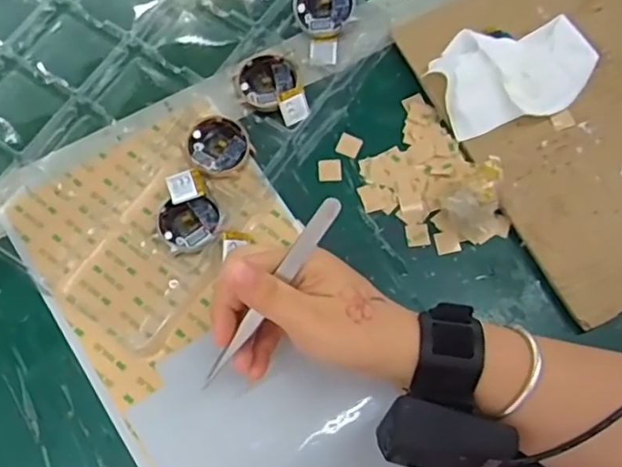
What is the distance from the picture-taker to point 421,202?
427 millimetres

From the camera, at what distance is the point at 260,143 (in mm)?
439

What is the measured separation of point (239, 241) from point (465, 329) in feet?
0.501

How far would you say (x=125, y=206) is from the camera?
412mm

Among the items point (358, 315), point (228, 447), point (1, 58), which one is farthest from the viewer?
point (1, 58)

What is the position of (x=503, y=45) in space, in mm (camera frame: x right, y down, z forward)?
(133, -129, 450)

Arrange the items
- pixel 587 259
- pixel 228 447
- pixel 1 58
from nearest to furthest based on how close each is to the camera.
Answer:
pixel 228 447
pixel 587 259
pixel 1 58

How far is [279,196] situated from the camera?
1.391 feet

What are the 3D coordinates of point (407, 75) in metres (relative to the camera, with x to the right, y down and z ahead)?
(0.069, -0.114, 0.465)

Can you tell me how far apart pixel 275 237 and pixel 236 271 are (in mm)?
112

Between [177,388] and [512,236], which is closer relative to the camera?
[177,388]

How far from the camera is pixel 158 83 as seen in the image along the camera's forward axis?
0.451 metres

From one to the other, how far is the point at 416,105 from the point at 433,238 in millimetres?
101

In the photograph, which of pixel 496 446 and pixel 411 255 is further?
pixel 411 255

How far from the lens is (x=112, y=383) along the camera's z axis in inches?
14.56

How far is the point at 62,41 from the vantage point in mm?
468

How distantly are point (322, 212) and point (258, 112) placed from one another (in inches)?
5.79

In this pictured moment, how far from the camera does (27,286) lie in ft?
1.275

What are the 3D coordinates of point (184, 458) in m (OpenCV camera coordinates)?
(-0.078, 0.138, 0.357)

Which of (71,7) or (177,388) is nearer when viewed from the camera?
(177,388)

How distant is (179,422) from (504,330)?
8.04 inches

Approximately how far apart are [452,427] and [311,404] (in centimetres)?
9.4

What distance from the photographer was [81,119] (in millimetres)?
436
